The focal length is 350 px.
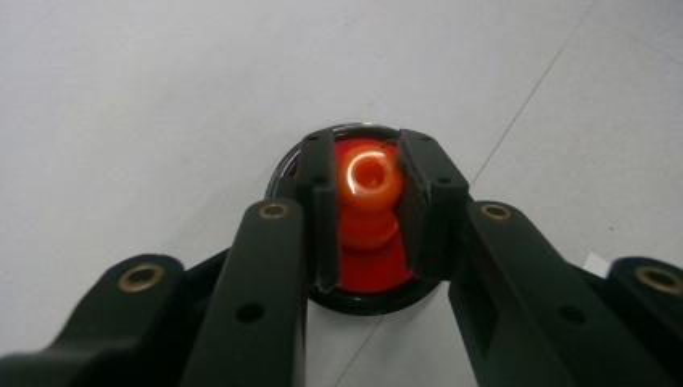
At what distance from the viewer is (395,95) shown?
0.151m

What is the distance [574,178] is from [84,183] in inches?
7.59

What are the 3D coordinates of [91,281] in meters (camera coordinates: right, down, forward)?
(-0.086, 0.030, 0.119)

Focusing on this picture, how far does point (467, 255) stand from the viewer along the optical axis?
3.00 inches

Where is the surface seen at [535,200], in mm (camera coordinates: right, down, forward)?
(77, 3, 139)

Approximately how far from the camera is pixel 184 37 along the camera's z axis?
155 millimetres

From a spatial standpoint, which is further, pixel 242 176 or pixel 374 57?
pixel 374 57

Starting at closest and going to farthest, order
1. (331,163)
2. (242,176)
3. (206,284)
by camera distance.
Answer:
1. (206,284)
2. (331,163)
3. (242,176)

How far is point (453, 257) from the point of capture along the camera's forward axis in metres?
0.084

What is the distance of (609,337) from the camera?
0.157 feet

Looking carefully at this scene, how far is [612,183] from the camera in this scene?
0.469 feet

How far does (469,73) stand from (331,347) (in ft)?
0.423

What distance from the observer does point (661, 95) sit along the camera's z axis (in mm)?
160

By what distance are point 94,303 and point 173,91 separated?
0.114 metres

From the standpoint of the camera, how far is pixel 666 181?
5.70 inches

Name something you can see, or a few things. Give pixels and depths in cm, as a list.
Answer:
- orange peg (368, 181): 10.4 cm

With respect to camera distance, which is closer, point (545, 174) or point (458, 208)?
point (458, 208)
